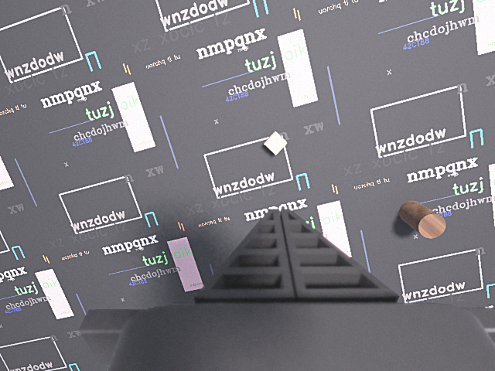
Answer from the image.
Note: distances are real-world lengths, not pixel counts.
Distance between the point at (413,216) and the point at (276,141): 170 millimetres
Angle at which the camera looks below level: 76°
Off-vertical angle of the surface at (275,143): 90°
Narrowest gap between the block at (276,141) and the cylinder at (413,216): 158 millimetres
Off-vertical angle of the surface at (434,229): 90°
